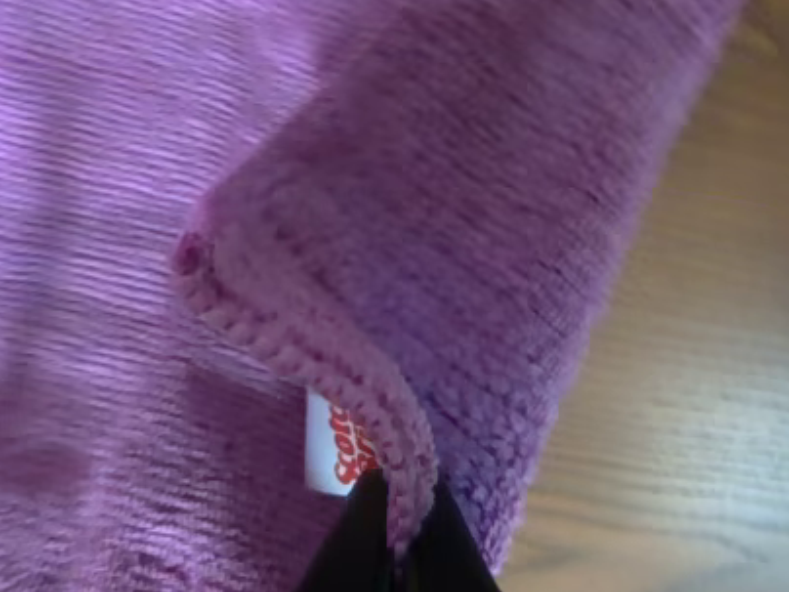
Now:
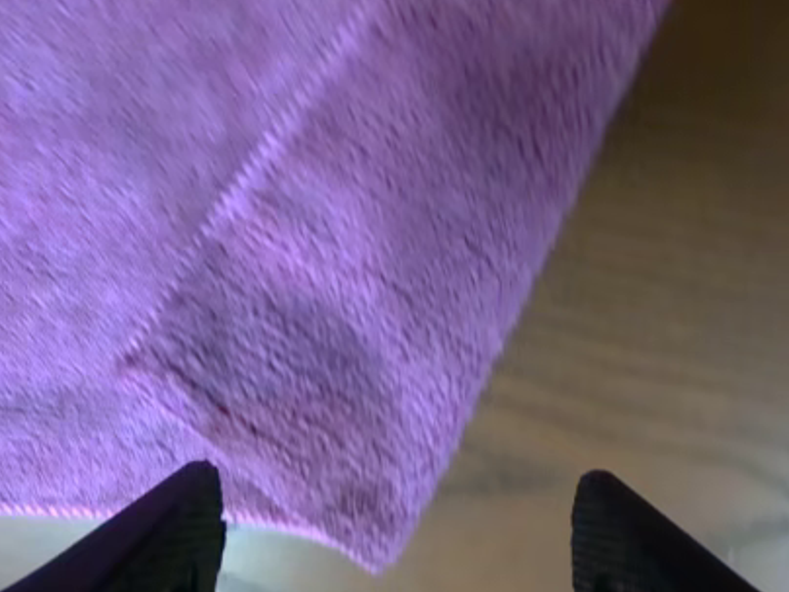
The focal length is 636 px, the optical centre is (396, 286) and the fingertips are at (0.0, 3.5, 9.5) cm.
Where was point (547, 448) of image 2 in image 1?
[573, 536]
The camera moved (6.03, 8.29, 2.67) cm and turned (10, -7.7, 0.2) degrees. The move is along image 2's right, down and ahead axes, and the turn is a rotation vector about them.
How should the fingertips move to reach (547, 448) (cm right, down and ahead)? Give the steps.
Match in image 1: (573, 536)
Lens distortion: small
Without the rotation = (573, 536) rotated by (-10, 7.7, -0.2) degrees = (693, 692)
Parallax in y = 692 − 448 = 244 px
Pixels from centre = 692 − 286 = 406 px
Depth = (focal length × move down − pixels from centre × move ahead) ÷ parallax = (636 × 8.29 − 406 × 2.67) ÷ 244 = (5272.44 − 1084.02) ÷ 244 = 4188.42 ÷ 244 = 17.2 cm
Right of the camera = (x − centre x) × depth ÷ focal length = (547 − 396) × 17.2 ÷ 636 = 4.1 cm
Down from the camera = (y − centre y) × depth ÷ focal length = (448 − 286) × 17.2 ÷ 636 = 4.4 cm
Offset = (right, down, depth) − fingertips = (4.1, 4.4, 17.2) − (0.0, 3.5, 9.5) = (4.1, 0.9, 7.7) cm
Between the fingers? no
